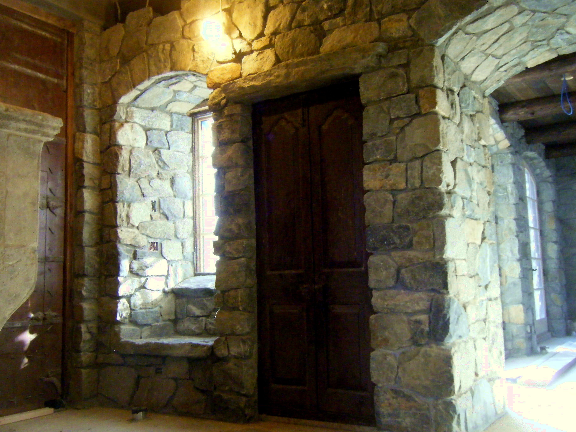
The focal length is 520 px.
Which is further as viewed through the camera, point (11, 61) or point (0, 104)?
point (11, 61)

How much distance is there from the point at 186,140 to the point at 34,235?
8.51ft

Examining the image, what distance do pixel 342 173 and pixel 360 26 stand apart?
853mm

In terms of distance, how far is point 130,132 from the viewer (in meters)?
4.20

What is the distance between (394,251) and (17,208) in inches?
71.4

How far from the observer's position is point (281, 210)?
11.1 ft

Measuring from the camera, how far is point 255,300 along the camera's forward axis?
3414 mm

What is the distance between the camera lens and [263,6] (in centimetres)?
339

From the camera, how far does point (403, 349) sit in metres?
2.74

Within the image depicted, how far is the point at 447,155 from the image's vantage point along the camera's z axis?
2.81m

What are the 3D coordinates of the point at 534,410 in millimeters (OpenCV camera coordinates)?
(1665, 1313, 3514)

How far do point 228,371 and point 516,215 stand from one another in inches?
150

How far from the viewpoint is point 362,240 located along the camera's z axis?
3.05 meters

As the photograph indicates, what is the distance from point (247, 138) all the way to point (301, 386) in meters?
1.64

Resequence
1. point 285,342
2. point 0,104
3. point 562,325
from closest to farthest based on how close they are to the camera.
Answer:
point 0,104 < point 285,342 < point 562,325

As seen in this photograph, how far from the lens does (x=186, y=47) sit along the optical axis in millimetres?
3764

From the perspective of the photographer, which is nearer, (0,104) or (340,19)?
(0,104)

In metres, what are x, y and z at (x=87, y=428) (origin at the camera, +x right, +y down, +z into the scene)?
(-1.28, 1.36, 3.33)

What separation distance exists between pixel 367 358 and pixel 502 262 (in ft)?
10.4

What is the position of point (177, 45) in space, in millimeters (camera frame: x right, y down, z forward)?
(-808, -1254, 3816)

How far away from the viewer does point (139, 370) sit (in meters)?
3.84

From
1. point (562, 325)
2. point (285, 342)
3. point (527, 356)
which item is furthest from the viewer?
point (562, 325)

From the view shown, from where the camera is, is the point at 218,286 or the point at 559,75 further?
the point at 559,75
